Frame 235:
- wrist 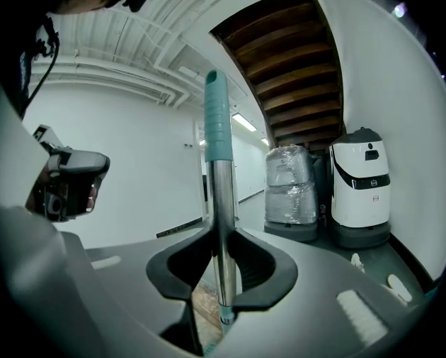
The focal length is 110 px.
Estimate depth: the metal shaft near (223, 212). 0.10 m
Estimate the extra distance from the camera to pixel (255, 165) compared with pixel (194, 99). 2.40 m
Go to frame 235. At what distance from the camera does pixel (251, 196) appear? 3.74 m
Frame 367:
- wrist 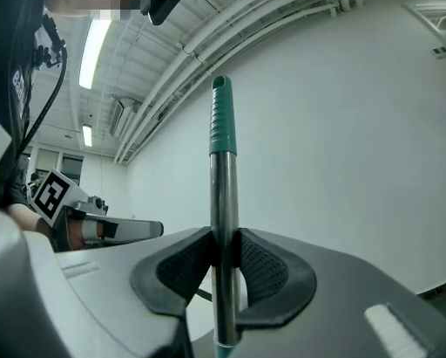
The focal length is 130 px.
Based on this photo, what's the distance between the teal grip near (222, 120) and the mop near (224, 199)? 0.06 m
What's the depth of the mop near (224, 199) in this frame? 0.10 m
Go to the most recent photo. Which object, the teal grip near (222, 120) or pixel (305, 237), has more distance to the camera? pixel (305, 237)
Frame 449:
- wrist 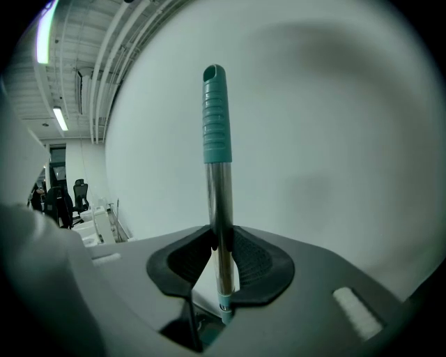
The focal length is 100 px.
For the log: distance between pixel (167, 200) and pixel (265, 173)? 0.33 m
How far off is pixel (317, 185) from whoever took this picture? 0.13 m
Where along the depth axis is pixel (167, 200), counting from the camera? 0.33 m
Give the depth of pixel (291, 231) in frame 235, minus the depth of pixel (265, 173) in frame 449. 0.77 m
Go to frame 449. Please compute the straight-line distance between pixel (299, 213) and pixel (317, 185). 0.05 m
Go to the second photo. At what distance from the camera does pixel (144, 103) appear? 1.47 m
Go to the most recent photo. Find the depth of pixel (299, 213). 0.14 m
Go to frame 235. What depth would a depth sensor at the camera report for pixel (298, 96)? 1.02 m
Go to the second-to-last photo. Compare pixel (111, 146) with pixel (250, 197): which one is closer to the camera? pixel (250, 197)
